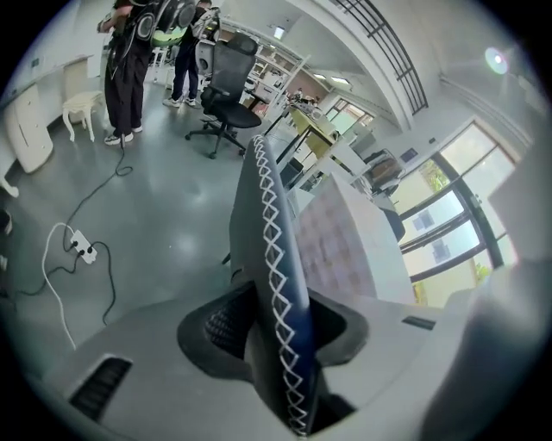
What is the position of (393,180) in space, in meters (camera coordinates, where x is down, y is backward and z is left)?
(-0.966, -2.449, -2.860)

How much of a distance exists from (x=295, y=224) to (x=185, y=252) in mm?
670

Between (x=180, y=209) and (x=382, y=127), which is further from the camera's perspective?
(x=382, y=127)

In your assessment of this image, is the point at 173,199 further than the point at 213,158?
No

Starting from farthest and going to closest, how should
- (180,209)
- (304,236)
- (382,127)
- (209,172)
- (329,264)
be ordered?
(382,127) > (209,172) > (180,209) > (304,236) > (329,264)

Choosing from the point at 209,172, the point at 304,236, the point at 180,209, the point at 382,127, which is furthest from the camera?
the point at 382,127

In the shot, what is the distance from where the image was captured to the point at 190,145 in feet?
3.550

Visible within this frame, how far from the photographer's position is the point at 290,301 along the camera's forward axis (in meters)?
0.069

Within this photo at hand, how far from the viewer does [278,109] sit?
279.6cm

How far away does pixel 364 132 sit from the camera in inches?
125.93

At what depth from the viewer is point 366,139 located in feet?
10.546

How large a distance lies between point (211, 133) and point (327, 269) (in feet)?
5.306

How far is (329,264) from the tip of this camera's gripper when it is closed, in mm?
325

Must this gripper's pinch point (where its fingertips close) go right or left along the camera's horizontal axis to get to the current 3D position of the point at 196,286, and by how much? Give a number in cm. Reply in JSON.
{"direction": "left", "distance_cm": 46.3}

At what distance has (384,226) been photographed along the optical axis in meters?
0.588

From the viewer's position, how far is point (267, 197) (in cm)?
9.4

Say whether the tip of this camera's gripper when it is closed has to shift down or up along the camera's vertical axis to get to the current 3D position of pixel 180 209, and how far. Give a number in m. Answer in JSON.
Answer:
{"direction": "up", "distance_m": 0.127}

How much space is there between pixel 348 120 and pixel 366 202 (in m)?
6.097

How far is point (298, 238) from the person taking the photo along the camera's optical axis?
1.733 ft

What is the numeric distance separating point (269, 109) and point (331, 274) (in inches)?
139.44

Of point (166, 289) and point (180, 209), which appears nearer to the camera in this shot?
point (166, 289)

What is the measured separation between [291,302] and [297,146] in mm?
2747

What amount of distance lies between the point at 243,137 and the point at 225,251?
1642 millimetres

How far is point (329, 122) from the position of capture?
1.039m

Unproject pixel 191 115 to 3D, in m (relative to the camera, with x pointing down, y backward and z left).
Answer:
(-1.428, -1.310, 1.139)

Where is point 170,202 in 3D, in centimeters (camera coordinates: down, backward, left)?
(-12.3, -77.0, 74.0)

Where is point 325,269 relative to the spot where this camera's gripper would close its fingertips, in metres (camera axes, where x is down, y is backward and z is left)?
(0.104, -0.279, -0.152)
